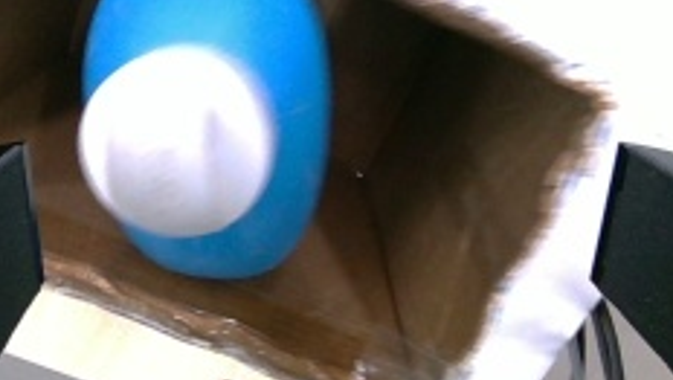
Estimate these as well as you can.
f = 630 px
**Question:** Can you tell how far the box at (503,198) is from the camera?
[A] 370 millimeters
[B] 173 millimeters
[C] 794 millimeters
**Answer:** B

**Question:** Determine whether the bottle at (204,163) is positioned at a distance of less than 60 millimeters from the camera.
[A] No
[B] Yes
**Answer:** A

**Question:** From where this photo was taken, how far away is point (335,13)?
[A] 289 millimeters
[B] 188 millimeters
[C] 443 millimeters
[D] 123 millimeters
**Answer:** A

**Question:** Would you say point (671,73) or point (311,137) is farther from the camera?
[A] point (671,73)
[B] point (311,137)
**Answer:** A

**Question:** How much distance separates the camera from point (329,335)?
[A] 182 millimeters
[B] 110 millimeters
[C] 300 millimeters
**Answer:** A

**Question:** Which one is farther, camera-wise: point (552,337) or point (657,62)?
[A] point (657,62)
[B] point (552,337)
**Answer:** B

